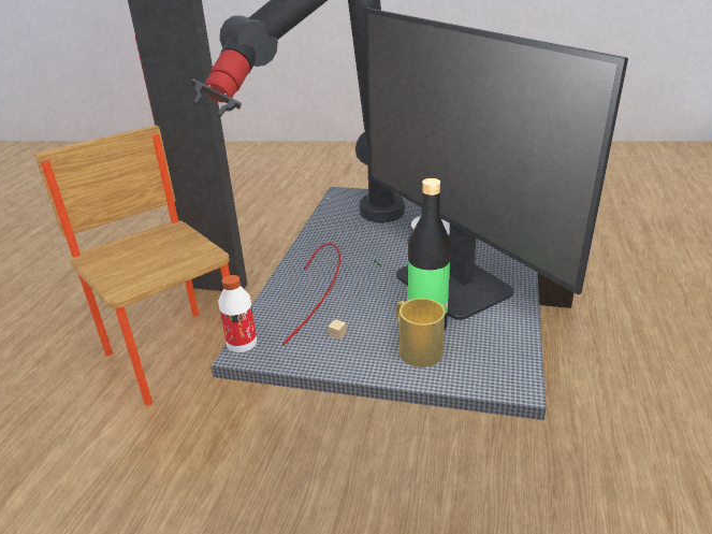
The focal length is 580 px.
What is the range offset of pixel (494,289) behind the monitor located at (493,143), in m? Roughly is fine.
Approx. 0.2 m
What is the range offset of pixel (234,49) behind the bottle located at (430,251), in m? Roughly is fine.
Approx. 0.2 m
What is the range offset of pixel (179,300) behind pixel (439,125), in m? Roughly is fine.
Approx. 1.6 m
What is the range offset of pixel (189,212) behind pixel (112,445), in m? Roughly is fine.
Approx. 0.6 m
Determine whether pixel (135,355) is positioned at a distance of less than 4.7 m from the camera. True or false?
True
